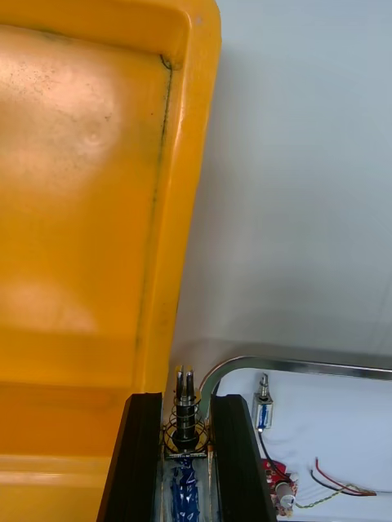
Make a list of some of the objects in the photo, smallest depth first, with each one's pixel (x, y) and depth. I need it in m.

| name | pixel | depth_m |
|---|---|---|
| yellow plastic bin | [104, 104] | 0.217 |
| red circuit board | [273, 478] | 0.332 |

